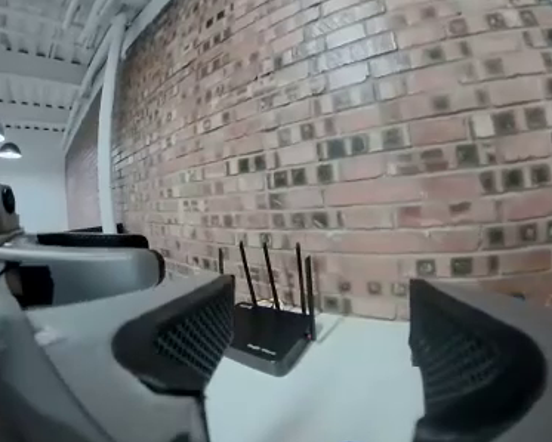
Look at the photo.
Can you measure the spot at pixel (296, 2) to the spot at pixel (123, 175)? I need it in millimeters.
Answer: ~1536 millimeters
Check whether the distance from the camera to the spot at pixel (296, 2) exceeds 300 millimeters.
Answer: yep
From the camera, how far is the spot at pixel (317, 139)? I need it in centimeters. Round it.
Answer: ~54 centimeters
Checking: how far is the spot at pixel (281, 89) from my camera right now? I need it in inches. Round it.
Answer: ~23 inches
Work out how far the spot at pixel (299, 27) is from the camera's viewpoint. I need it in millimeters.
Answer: ~500 millimeters
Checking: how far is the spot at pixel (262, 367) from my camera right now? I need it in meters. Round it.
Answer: ~0.44 meters
